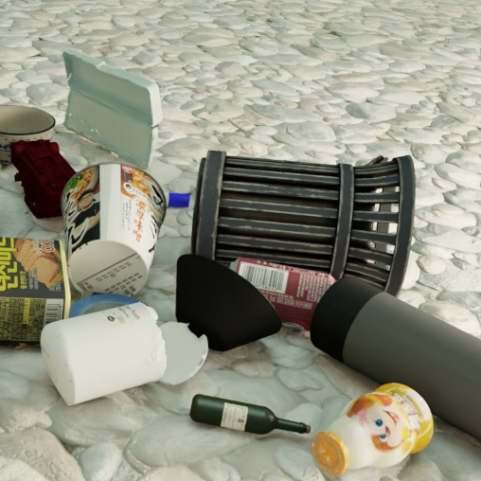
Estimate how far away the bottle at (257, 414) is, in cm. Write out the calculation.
Edge pixels: (190, 406), (311, 430)
Real size ≈ 10.9 cm
Size in pixels = √((311 - 190)² + (430 - 406)²) = 123 px
Focal length ≈ 870 px
Depth = focal length · real size / size in pixels = 870 · 10.9 / 123 = 77.1 cm
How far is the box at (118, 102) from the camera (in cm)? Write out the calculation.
Edge pixels: (65, 50), (147, 168)
Real size ≈ 21.5 cm
Size in pixels = √((147 - 65)² + (168 - 50)²) = 144 px
Depth = focal length · real size / size in pixels = 870 · 21.5 / 144 = 129.9 cm
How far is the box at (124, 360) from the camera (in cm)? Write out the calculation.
Edge pixels: (46, 370), (207, 338)
Real size ≈ 15.1 cm
Size in pixels = √((207 - 46)² + (370 - 338)²) = 164 px
Depth = focal length · real size / size in pixels = 870 · 15.1 / 164 = 80.1 cm
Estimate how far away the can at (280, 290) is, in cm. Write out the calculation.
Edge pixels: (231, 266), (324, 293)
Real size ≈ 10.3 cm
Size in pixels = √((324 - 231)² + (293 - 266)²) = 97 px
Depth = focal length · real size / size in pixels = 870 · 10.3 / 97 = 92.4 cm
